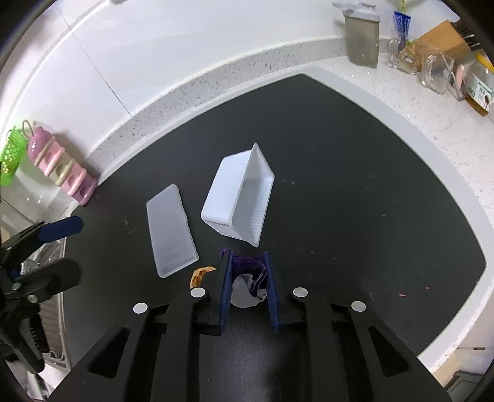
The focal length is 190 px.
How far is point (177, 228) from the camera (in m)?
0.193
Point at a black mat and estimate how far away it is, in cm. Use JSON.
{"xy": [355, 201], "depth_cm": 15.9}
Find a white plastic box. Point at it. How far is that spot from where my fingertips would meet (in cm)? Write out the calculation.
Where the fingertips would meet: at (249, 262), depth ≈ 12.9 cm
White plastic box: at (239, 198), depth ≈ 14.6 cm
Forward = object depth − fingertip depth = 14.6 − 12.9 = 1.7 cm
Right of the fingertips ≈ -0.8 cm
Down from the fingertips ≈ -4.5 cm
Total distance = √(forward² + right² + down²) = √(1.7² + (-0.8)² + (-4.5)²) = 4.9 cm
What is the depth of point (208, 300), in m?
0.077
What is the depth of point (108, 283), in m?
0.196
